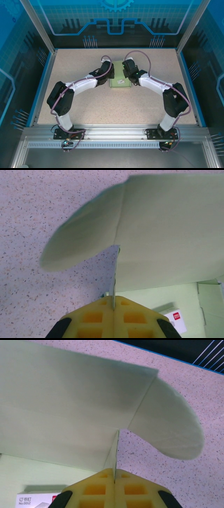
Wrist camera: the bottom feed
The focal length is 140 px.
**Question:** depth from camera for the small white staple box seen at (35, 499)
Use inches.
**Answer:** 6.6

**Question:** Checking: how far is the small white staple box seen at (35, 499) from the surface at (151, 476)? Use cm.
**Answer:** 17.7

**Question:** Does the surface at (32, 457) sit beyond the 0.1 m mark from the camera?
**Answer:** yes

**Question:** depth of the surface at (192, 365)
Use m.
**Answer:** 0.384

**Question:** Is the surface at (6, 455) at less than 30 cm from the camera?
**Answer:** yes

